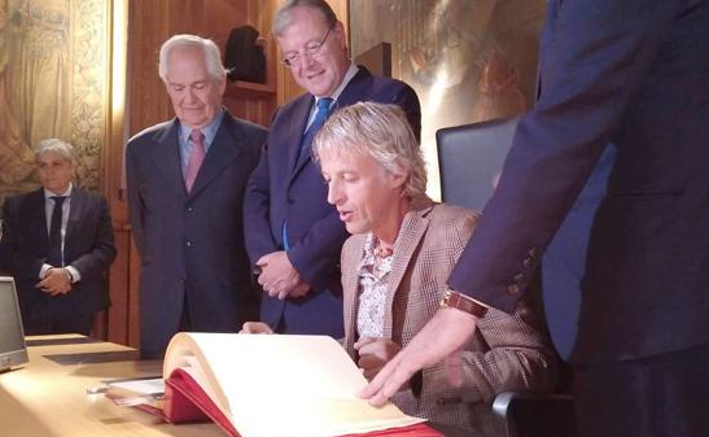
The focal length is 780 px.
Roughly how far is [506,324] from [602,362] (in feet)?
1.48

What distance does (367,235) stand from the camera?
2.02 meters

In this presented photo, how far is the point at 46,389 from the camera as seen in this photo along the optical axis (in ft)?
5.09

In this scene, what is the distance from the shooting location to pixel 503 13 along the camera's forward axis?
363cm

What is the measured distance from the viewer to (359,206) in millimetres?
1893

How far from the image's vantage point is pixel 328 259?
2.28 metres

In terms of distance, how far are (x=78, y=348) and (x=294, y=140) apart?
0.99 meters

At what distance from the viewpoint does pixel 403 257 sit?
1776mm

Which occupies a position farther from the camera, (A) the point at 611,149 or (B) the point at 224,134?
(B) the point at 224,134

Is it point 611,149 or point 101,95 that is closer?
point 611,149

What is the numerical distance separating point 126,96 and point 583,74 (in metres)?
4.93

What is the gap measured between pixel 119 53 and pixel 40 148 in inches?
43.9

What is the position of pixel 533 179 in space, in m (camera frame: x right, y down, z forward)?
(0.24, -0.05, 1.03)

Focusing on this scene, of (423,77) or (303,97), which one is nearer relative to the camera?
(303,97)

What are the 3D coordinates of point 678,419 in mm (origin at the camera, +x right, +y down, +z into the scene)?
(471, 292, 1131)

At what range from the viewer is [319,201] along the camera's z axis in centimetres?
244

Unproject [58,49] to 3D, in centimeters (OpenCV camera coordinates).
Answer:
(-204, -116, 537)

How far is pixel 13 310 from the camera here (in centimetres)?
213

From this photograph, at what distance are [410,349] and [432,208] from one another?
2.90 feet

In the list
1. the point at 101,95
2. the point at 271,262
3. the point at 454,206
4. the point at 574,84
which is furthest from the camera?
the point at 101,95

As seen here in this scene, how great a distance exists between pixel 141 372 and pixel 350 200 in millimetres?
635

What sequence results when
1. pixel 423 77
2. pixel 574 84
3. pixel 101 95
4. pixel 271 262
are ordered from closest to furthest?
pixel 574 84 < pixel 271 262 < pixel 423 77 < pixel 101 95

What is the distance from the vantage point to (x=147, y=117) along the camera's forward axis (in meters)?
5.56
